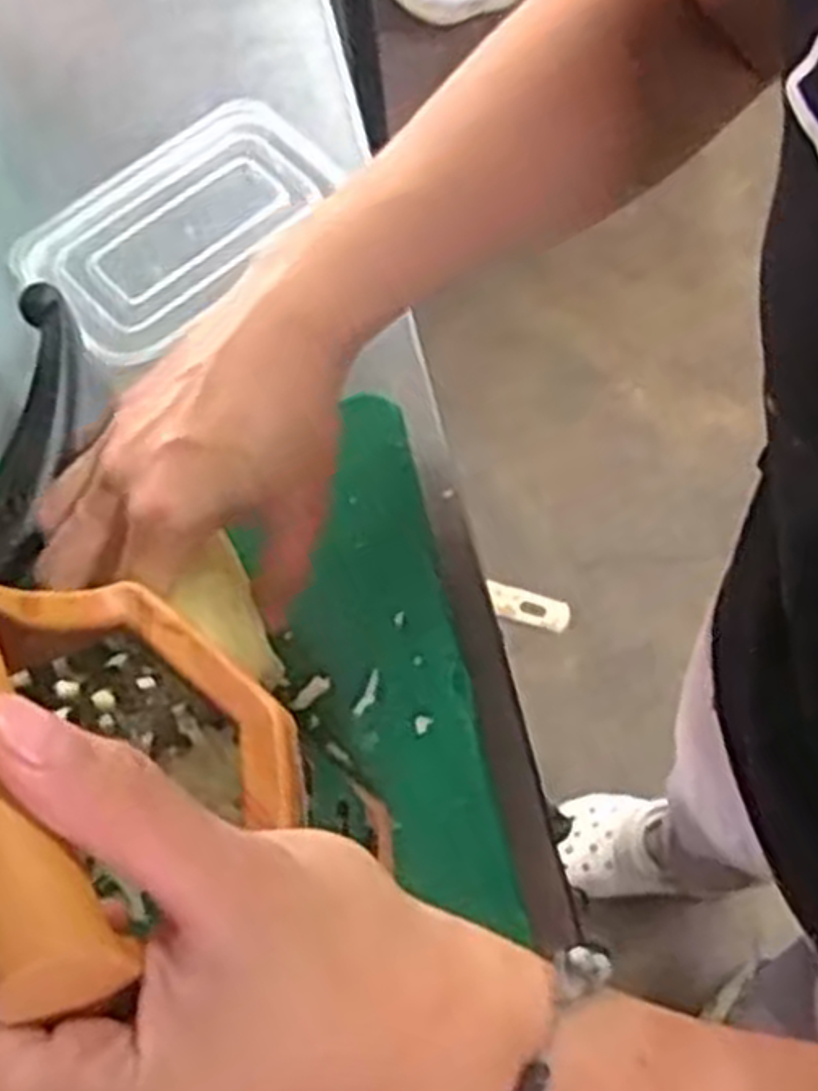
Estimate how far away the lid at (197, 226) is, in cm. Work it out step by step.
Edges: (84, 350), (306, 137)
Actual span ≈ 14.7 cm
Span in pixels = √((306 - 84)² + (350 - 137)²) = 308 px
Focal length ≈ 1170 px
Depth = focal length × actual span / span in pixels = 1170 × 14.7 / 308 = 55.8 cm
